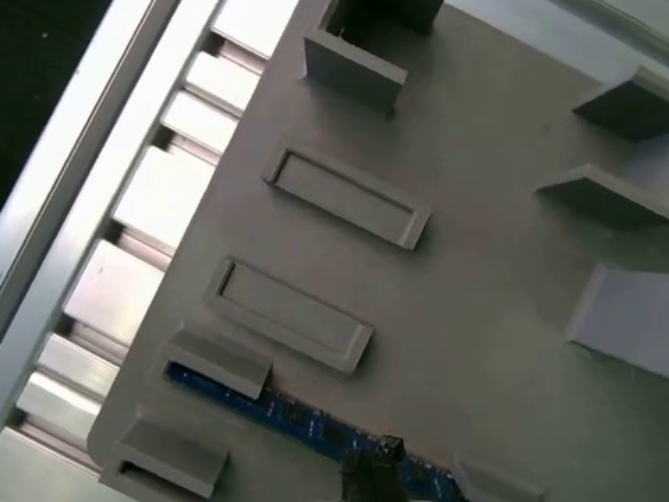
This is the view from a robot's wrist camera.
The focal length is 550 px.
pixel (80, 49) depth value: 102.8 centimetres
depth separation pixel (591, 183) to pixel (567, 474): 4.1 centimetres
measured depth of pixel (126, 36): 20.4 centimetres
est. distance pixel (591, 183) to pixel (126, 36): 17.1 centimetres
